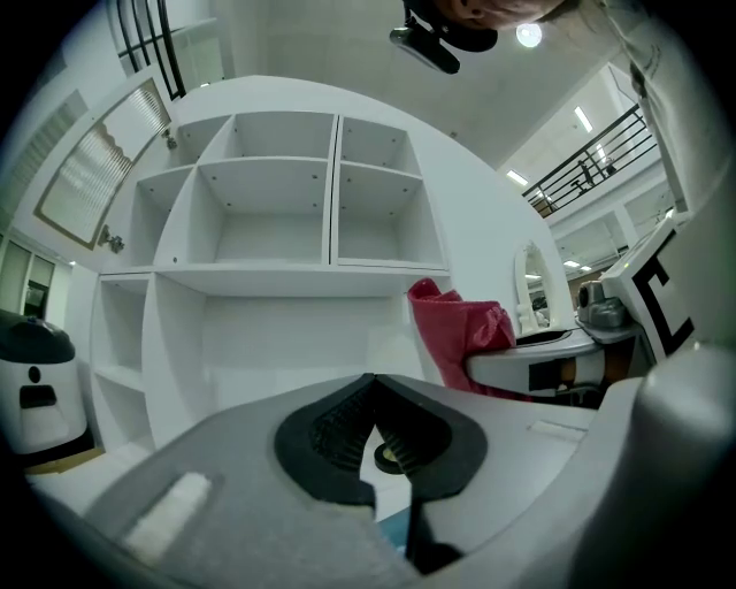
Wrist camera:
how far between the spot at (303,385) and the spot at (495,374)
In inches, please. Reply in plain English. The direct distance between the spot at (303,385) and the spot at (495,374) works out to 20.1 inches.
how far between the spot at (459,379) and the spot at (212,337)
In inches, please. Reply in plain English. The direct distance between the spot at (459,379) and the spot at (212,337) works out to 24.9 inches.
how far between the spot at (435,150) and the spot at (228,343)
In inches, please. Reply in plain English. The direct distance between the spot at (435,150) and the spot at (228,343) works out to 60.3 inches.
